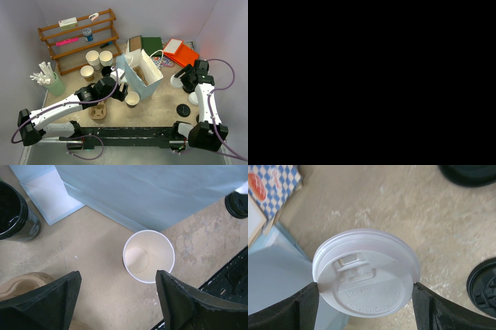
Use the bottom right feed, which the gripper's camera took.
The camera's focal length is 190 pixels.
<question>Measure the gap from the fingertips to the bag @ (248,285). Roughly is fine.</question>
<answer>9 inches in a straight line.</answer>
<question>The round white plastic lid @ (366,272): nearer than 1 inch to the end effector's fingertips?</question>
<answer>yep</answer>
